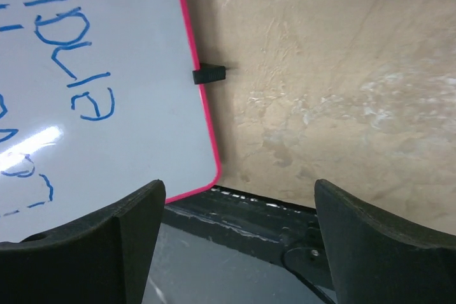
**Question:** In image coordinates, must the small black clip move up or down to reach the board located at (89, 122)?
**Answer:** Down.

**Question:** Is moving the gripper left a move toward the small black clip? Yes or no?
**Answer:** Yes.

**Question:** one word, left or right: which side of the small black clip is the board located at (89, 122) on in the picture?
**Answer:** Left.

